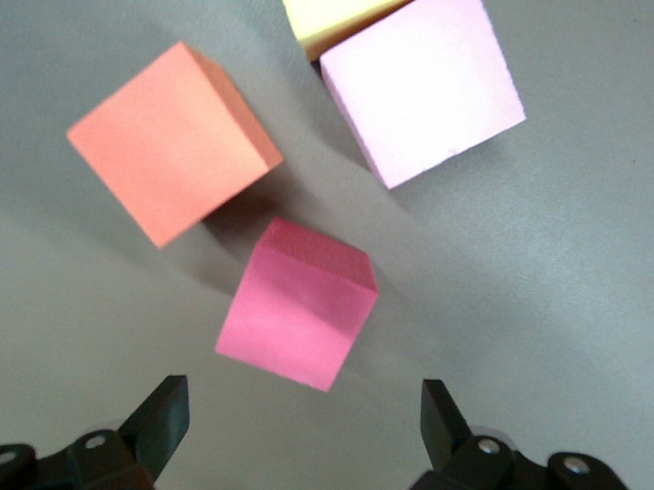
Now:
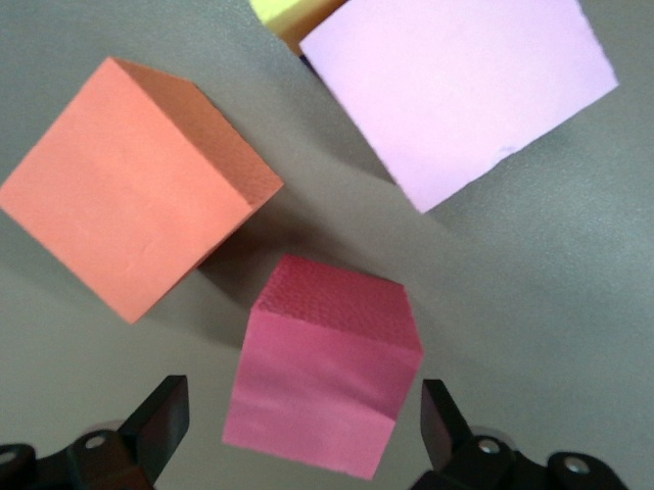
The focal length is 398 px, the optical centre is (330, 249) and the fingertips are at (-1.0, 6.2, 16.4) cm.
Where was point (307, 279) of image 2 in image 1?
[294, 235]
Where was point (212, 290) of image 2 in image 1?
[214, 244]
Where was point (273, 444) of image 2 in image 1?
[255, 355]
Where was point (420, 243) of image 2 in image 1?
[384, 221]
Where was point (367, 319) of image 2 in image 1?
[339, 266]
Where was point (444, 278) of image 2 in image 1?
[399, 251]
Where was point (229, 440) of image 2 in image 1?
[220, 350]
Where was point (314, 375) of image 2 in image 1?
[295, 301]
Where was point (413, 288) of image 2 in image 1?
[375, 257]
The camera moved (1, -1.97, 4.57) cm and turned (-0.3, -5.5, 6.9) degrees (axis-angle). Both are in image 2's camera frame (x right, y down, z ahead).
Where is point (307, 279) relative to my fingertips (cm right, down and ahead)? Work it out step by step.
Same point in image 1: (294, 235)
Lens distortion: small
With the camera's turn undone = (294, 235) rotated by (0.3, 5.5, -6.9) degrees = (331, 235)
Parallax in y = 235 - 279 = -44 px
Pixels from centre = 235 - 249 = -14 px
Depth = (focal length * move down - pixels from centre * move ahead) / parallax = (398 * (-1.97) - (-14) * 4.57) / (-44) = (-784.06 - (-63.98)) / (-44) = -720.08 / (-44) = 16.4 cm
Right of the camera = (x - centre x) * depth / focal length = (307 - 330) * 16.4 / 398 = -0.9 cm
Down from the camera = (y - centre y) * depth / focal length = (279 - 249) * 16.4 / 398 = 1.2 cm
Offset = (right, down, depth) - fingertips = (-0.9, 1.2, 16.4) - (-1.0, 6.2, 16.4) = (0.1, -5.0, 0.0) cm
Would the fingertips close on that exact spot? no
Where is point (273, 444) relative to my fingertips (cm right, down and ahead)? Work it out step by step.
Same point in image 1: (255, 355)
Lens distortion: small
With the camera's turn undone = (255, 355) rotated by (0.3, 5.5, -6.9) degrees = (307, 357)
Parallax in y = 357 - 444 = -87 px
Pixels from centre = 357 - 249 = 108 px
Depth = (focal length * move down - pixels from centre * move ahead) / parallax = (398 * (-1.97) - 108 * 4.57) / (-87) = (-784.06 - 493.56) / (-87) = -1277.62 / (-87) = 14.7 cm
Right of the camera = (x - centre x) * depth / focal length = (273 - 330) * 14.7 / 398 = -2.1 cm
Down from the camera = (y - centre y) * depth / focal length = (444 - 249) * 14.7 / 398 = 7.2 cm
Offset = (right, down, depth) - fingertips = (-2.1, 7.2, 14.7) - (-1.0, 6.2, 16.4) = (-1.1, 1.0, -1.7) cm
Would the fingertips close on that exact spot? yes
